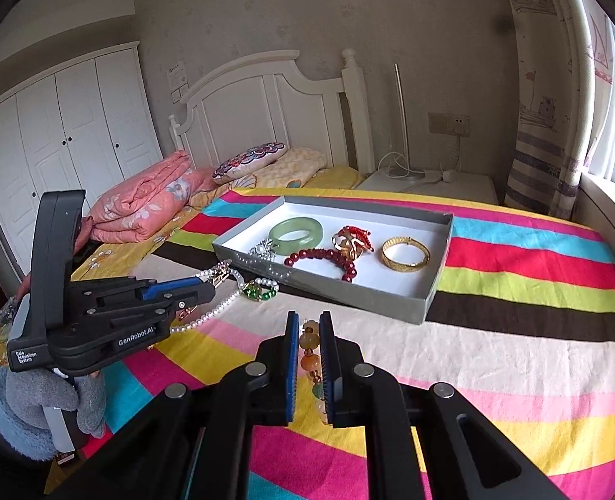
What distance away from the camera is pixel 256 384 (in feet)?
0.226

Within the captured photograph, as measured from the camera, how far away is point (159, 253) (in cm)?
44.0

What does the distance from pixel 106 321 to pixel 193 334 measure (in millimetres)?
144

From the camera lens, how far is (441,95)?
791 mm

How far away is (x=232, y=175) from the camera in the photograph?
105.0 centimetres

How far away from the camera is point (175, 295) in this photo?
0.179 m

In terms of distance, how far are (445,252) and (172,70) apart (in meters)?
2.188

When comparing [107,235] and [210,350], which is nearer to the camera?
[210,350]

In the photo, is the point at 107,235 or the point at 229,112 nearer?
the point at 107,235

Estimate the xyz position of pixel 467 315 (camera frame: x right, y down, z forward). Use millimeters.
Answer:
(151, 60, 202)

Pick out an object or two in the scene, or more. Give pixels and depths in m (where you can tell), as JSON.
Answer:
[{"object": "tray", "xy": [335, 292], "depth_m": 0.246}, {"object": "folded pink quilt", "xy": [139, 207], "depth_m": 0.975}, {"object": "nightstand", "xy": [431, 182], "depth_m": 0.854}, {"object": "multicoloured bead bracelet", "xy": [311, 344]}]

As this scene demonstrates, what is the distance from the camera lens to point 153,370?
21.1 cm

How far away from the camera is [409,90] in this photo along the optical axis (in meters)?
0.851

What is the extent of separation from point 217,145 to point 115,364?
5.308 feet

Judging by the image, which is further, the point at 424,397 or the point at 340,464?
the point at 340,464

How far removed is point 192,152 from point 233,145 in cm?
48.8

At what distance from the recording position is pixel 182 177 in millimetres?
1209

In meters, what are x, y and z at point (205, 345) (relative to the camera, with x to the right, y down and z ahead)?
(-0.104, 0.097, 0.234)
